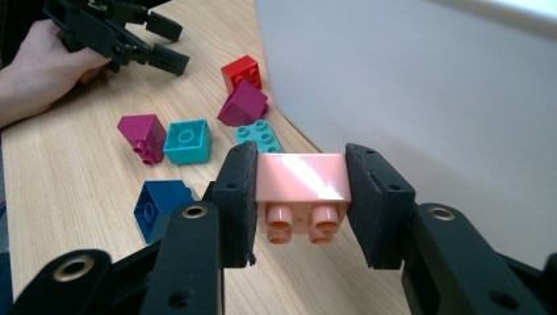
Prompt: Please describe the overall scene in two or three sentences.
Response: Several toy bricks in various colours are scattered on a light wood-grain surface beside a plain, pale upright surface. In the foreground, black gripper fingers are positioned on either side of a brick. At the upper left, a person's hand is next to another black mechanical device.

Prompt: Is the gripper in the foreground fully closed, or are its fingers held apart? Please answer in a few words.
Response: Held apart, around a brick.

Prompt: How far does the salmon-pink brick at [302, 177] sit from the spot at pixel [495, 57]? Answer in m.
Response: about 0.066m

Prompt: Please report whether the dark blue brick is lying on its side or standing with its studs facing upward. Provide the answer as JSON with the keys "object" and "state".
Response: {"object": "dark blue brick", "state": "lying on its side"}

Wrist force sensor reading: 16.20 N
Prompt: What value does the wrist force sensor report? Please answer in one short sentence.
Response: The wrist force sensor reports 16.20 N.

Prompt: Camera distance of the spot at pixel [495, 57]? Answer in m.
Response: about 0.079m

